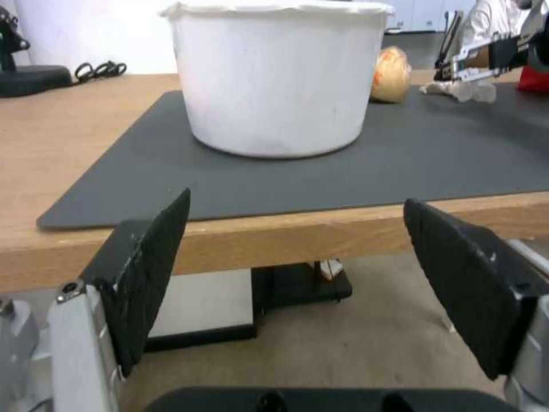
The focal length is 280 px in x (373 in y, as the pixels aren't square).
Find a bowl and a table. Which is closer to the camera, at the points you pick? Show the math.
Bowl: pixel (274, 74), depth ≈ 19.8 cm
Table: pixel (69, 137), depth ≈ 29.2 cm
Comparison: 19.8 < 29.2
Answer: bowl
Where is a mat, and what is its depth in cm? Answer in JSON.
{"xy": [400, 154], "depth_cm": 24.6}
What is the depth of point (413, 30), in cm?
285.9
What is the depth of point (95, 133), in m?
0.303
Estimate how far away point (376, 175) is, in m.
0.213
